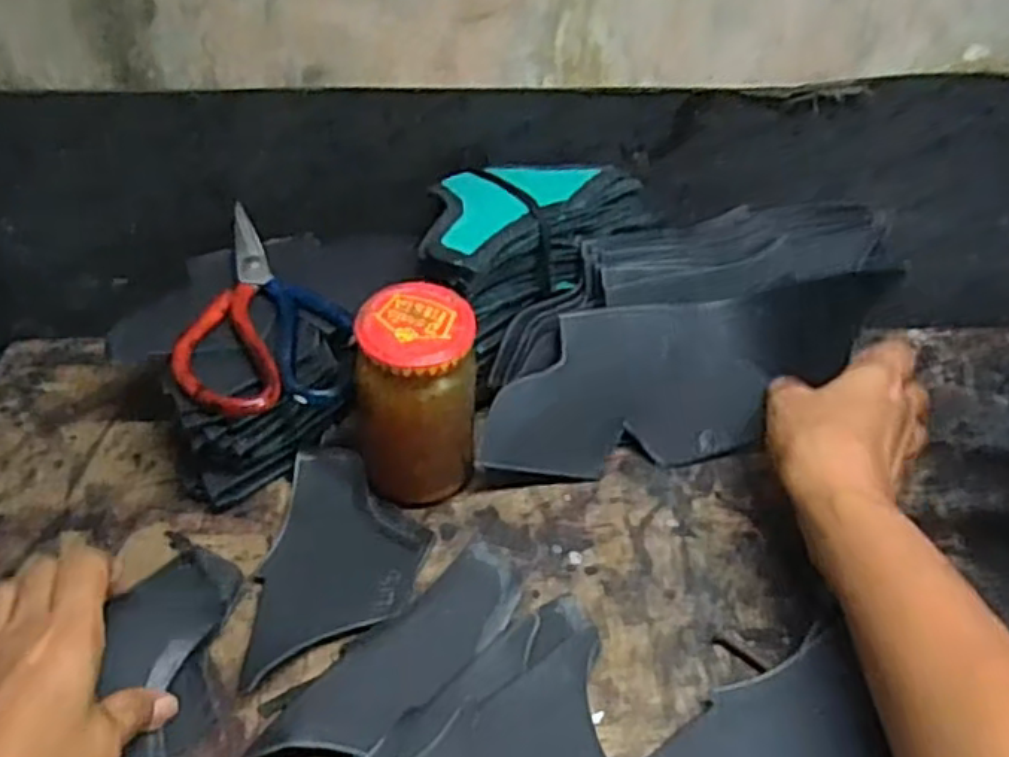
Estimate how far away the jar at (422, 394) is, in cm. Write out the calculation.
Opposite edges: (414, 280), (414, 507)
Actual size across the line of sight ≈ 12.0 cm
Size in the image = 507 - 280 = 227 px
Focal length ≈ 900 px
Distance from the camera = focal length · actual size / size in the image = 900 · 12.0 / 227 = 47.6 cm
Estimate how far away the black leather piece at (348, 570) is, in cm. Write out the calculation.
Opposite edges: (337, 448), (252, 690)
Actual size across the line of sight ≈ 13.2 cm
Size in the image = √((337 - 252)² + (690 - 448)²) = 256 px
Distance from the camera = focal length · actual size / size in the image = 900 · 13.2 / 256 = 46.4 cm
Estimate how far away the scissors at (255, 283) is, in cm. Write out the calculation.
Opposite edges: (237, 203), (237, 418)
Actual size across the line of sight ≈ 12.5 cm
Size in the image = 418 - 203 = 215 px
Distance from the camera = focal length · actual size / size in the image = 900 · 12.5 / 215 = 52.3 cm
